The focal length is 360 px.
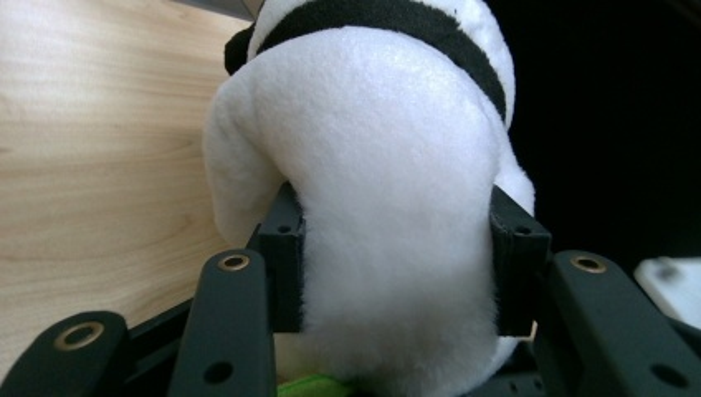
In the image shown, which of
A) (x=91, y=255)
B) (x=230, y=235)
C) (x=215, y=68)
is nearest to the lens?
(x=230, y=235)

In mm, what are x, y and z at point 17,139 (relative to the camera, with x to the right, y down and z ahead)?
(-178, -32, 191)

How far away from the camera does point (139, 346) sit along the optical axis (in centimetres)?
6.5

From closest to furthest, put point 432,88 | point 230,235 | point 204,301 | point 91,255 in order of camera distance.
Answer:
point 204,301, point 432,88, point 230,235, point 91,255

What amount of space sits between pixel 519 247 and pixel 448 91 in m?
0.04

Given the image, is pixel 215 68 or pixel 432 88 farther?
pixel 215 68

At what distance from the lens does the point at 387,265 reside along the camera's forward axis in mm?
81

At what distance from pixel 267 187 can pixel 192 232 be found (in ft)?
0.44

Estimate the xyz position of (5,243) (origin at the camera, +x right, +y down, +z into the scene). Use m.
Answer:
(-0.155, 0.020, 0.161)

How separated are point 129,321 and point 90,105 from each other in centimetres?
14.7

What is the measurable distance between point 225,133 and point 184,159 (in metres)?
0.17

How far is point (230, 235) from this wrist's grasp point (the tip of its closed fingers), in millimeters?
56

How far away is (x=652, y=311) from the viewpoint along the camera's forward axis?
0.06m

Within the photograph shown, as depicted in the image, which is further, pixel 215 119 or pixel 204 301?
pixel 215 119

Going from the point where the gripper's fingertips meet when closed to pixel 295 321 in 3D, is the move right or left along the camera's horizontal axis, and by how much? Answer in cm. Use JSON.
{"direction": "left", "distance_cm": 2.3}

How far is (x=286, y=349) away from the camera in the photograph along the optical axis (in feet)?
0.29

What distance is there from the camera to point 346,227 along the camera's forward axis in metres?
0.08

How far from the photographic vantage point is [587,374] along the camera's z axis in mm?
53

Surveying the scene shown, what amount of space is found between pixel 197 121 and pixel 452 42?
0.23 m

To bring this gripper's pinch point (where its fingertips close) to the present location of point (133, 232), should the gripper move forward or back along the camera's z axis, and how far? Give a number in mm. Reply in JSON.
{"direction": "forward", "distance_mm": 84}

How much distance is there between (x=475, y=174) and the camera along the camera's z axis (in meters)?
0.08

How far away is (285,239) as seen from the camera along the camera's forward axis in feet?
0.25

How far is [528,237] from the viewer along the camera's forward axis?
7.5 cm

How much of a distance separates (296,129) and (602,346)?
7.0 centimetres

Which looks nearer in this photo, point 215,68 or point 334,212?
point 334,212

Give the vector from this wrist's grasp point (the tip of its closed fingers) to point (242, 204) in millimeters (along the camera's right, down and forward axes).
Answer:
(-44, 0, 1)

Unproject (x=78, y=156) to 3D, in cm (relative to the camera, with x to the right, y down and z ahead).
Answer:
(-15.6, -2.4, 20.4)
